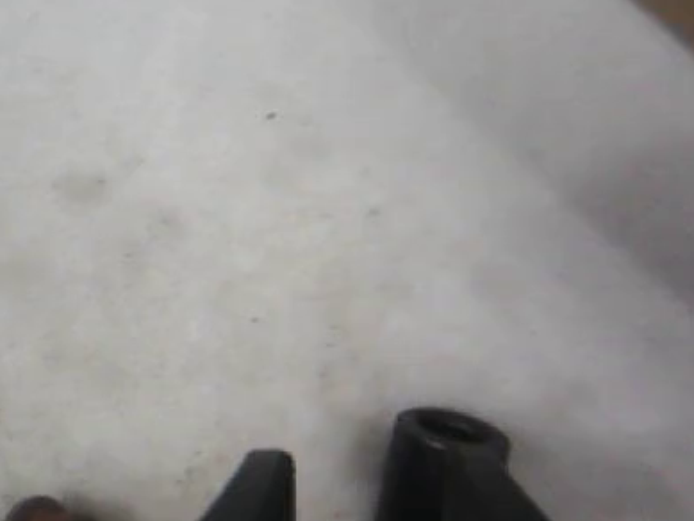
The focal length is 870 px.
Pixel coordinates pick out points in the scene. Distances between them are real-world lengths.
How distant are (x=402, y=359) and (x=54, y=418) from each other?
58 millimetres

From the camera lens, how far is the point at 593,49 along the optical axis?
132mm

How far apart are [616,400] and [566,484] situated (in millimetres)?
16

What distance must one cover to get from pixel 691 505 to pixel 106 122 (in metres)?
0.111

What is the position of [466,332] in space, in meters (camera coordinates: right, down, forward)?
(0.019, 0.012, 0.139)

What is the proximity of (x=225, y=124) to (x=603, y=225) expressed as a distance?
0.201 feet

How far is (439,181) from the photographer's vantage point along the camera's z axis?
5.38 inches

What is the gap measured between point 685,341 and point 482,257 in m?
0.034

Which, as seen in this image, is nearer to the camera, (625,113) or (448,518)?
(448,518)

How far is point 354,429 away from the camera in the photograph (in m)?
0.142

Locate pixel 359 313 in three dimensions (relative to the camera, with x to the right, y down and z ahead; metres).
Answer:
(0.002, 0.008, 0.140)

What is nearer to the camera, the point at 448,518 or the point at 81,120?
the point at 448,518

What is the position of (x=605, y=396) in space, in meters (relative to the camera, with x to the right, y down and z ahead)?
(0.041, 0.022, 0.138)

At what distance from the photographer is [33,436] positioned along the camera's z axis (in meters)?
0.147

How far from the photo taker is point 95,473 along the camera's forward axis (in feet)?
0.482

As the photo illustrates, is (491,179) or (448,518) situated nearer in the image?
(448,518)

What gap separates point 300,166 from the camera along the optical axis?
13.8 centimetres

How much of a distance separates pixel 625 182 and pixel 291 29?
57 mm

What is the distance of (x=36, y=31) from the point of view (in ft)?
0.457

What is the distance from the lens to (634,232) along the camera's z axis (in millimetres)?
135

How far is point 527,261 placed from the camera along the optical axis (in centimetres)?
13.7
